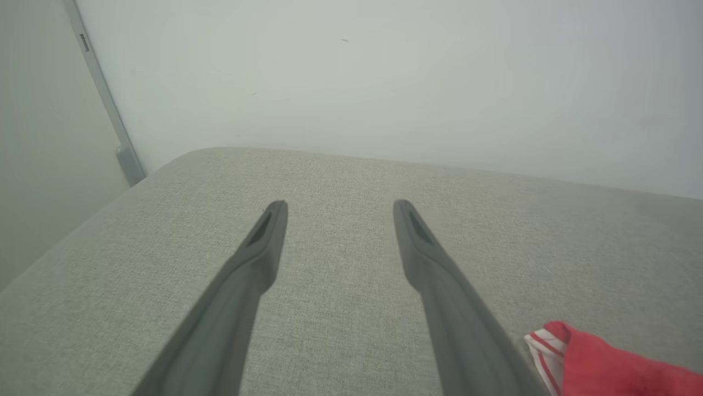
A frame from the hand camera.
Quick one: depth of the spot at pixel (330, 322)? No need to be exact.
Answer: 21 cm
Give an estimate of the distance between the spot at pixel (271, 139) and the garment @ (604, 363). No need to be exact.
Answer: 68 cm
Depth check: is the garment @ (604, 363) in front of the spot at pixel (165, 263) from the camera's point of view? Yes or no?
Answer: Yes
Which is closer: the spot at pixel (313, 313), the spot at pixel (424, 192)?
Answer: The spot at pixel (313, 313)
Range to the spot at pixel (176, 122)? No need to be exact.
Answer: 70 cm
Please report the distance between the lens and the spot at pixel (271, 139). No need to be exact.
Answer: 68 cm
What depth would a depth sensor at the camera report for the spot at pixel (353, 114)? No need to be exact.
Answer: 61 cm
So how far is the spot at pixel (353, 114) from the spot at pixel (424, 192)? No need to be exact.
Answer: 31 cm
